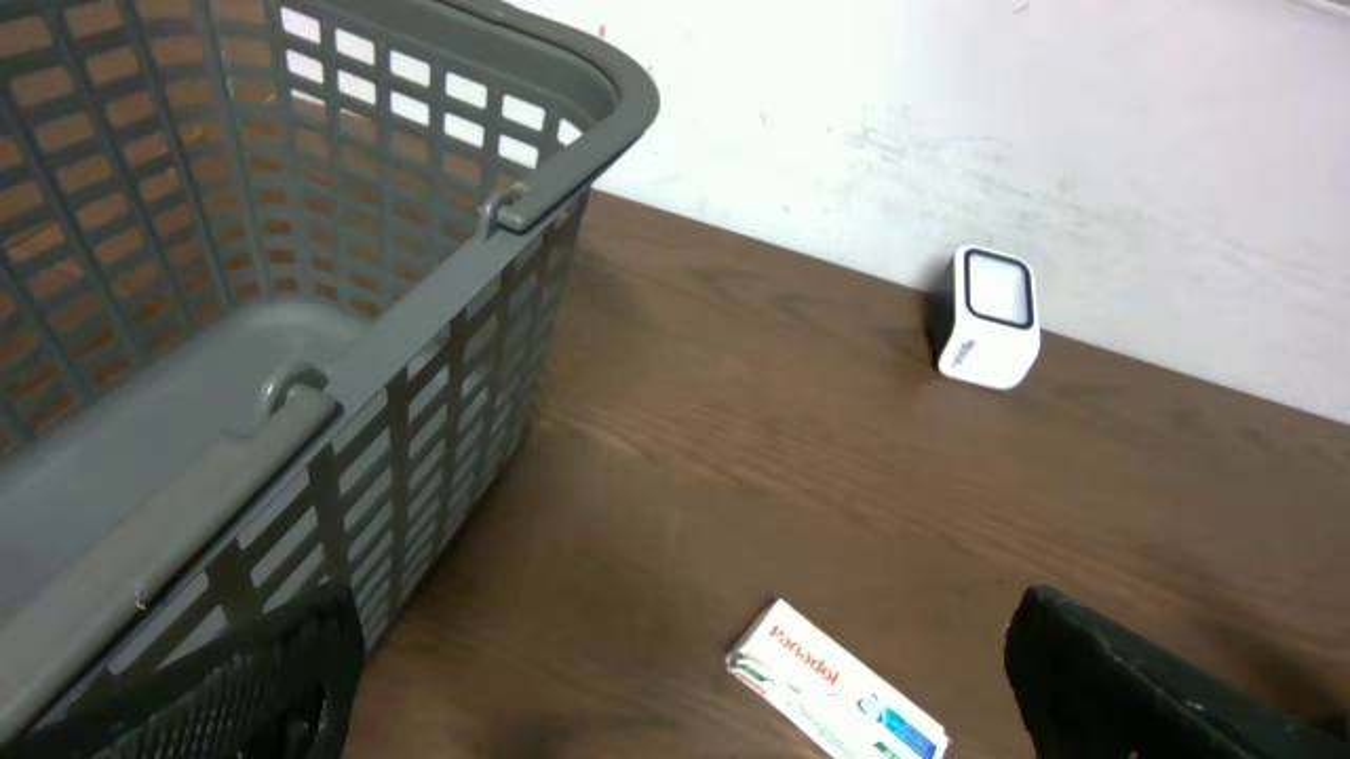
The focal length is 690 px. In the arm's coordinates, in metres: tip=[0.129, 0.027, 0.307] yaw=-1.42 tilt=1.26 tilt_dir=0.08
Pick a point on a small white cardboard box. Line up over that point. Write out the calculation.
Small white cardboard box: pixel (855, 715)
Going straight down, the gripper lands: below the image
Offset right in the image ≈ 0.175 m
Offset up in the image ≈ 0.101 m
Image right, in the arm's axes = (cos(yaw), sin(yaw)) = (cos(-1.42), sin(-1.42)) = (0.150, -0.989)
Image up, in the arm's axes = (-sin(yaw), cos(yaw)) = (0.989, 0.150)
Move = offset right × image right + offset up × image up = 0.175 × (0.150, -0.989) + 0.101 × (0.989, 0.150) = (0.126, -0.158) m
Goal = tip + move = (0.129, 0.027) + (0.126, -0.158) = (0.255, -0.131) m
Length of the move = √(0.126² + (-0.158)²) = 0.202 m
Lined up to begin with (within 0.02 m)? 0.202 ≥ 0.02, so no
